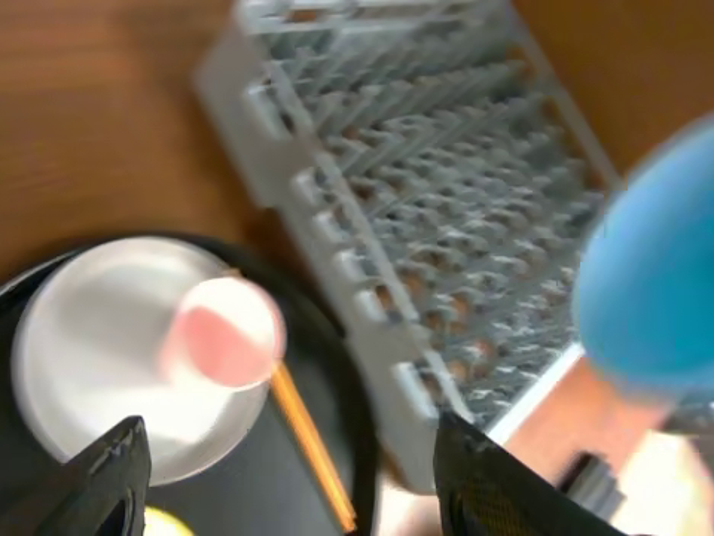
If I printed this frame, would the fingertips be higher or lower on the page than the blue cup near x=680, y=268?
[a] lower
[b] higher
a
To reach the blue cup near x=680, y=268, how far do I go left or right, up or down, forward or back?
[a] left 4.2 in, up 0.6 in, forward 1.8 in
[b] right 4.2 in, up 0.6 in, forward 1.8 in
b
